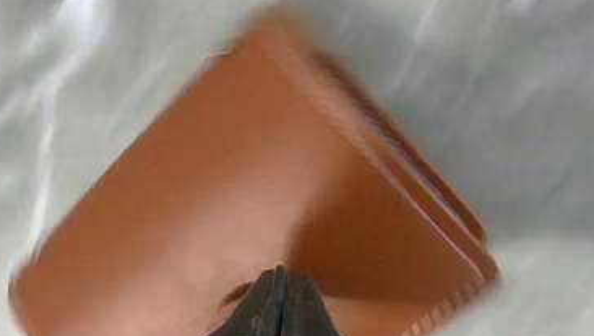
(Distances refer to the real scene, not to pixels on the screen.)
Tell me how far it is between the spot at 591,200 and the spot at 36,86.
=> 138 mm
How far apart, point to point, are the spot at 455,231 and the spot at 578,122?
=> 36 mm
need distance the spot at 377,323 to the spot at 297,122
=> 49 mm
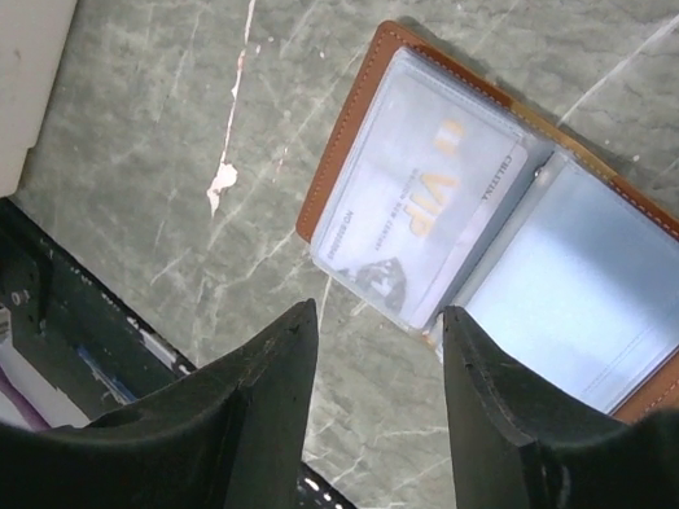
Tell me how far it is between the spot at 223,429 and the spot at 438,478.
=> 208 mm
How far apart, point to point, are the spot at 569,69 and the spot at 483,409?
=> 138 mm
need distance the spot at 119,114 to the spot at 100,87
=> 21 mm
